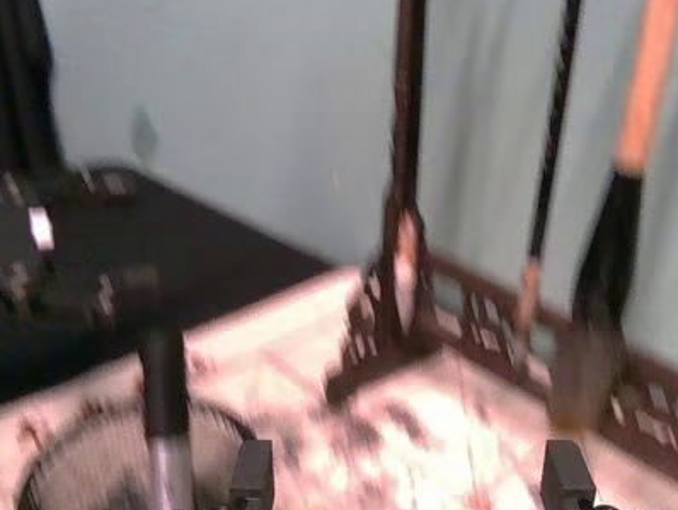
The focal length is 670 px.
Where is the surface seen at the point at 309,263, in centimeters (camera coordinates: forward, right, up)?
(66.9, -2.9, -0.9)

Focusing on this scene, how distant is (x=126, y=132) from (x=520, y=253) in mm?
572

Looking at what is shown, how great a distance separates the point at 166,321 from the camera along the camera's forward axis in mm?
599

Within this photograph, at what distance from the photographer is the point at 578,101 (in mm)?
438

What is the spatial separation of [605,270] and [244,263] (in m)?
0.43

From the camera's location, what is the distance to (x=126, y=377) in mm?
499

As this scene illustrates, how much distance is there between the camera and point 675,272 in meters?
0.40

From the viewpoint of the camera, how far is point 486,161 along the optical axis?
50.3 centimetres

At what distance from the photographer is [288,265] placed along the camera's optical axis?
668 mm

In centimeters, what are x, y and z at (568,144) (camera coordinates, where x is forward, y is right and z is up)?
(45.1, 15.8, 7.6)

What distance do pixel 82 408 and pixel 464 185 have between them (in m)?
0.32

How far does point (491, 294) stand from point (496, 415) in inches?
3.97

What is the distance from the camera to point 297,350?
0.54m

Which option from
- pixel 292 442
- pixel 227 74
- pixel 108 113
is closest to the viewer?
pixel 292 442

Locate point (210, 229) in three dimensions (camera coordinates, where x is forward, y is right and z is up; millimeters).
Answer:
(730, -137, 27)

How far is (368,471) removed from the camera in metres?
0.43

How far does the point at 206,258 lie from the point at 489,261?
0.30 metres

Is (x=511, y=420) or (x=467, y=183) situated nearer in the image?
(x=511, y=420)

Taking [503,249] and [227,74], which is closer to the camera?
[503,249]

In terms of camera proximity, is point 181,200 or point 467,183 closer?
point 467,183

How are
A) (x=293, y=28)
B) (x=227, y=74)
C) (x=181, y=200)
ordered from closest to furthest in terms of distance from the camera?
(x=293, y=28) < (x=227, y=74) < (x=181, y=200)

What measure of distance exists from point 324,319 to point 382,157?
0.15m

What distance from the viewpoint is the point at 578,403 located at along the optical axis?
344 mm
